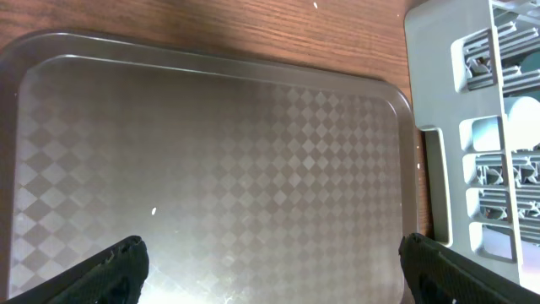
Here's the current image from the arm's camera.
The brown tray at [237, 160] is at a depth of 0.264m.
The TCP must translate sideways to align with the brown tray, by 0.033m to the left.
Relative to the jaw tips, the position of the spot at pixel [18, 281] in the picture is lower.
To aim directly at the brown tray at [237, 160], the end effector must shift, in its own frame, down.
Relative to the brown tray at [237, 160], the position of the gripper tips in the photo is lower.
